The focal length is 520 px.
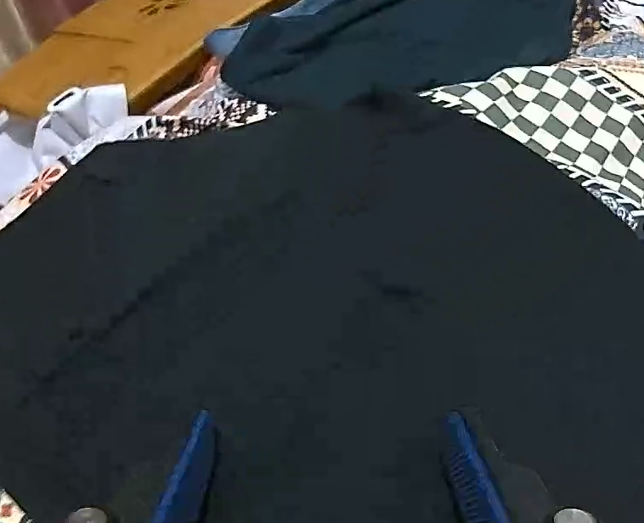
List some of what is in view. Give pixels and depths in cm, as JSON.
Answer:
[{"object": "wooden lap table", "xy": [164, 28], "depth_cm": 62.4}, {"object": "pants", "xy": [341, 309], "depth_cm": 16.5}, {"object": "dark teal garment", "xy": [410, 19], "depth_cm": 44.8}]

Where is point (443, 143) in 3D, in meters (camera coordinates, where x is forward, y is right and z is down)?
(0.235, 0.056, -0.055)

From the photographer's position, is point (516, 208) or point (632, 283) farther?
point (516, 208)

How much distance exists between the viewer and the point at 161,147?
320 mm

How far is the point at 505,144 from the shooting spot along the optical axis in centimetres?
22.9

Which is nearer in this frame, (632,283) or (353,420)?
(353,420)

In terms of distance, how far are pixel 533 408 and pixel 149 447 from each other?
10.6 centimetres

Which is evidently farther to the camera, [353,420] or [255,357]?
[255,357]

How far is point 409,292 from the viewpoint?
169mm

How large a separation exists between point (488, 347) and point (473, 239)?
5.1 centimetres

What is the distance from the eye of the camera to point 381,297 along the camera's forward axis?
169 millimetres

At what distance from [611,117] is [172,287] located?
279mm

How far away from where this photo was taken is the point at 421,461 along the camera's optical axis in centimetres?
12.1

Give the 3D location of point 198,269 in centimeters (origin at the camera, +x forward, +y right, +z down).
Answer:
(18.9, -4.5, 0.3)

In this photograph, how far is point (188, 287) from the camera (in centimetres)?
18.1

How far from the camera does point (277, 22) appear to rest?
455mm

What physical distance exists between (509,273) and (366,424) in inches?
3.07

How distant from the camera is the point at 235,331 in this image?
162 millimetres
